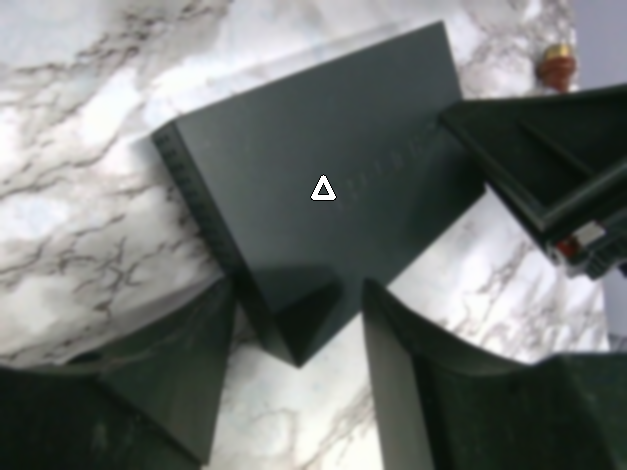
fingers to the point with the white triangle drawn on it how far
Around 4.0 centimetres.
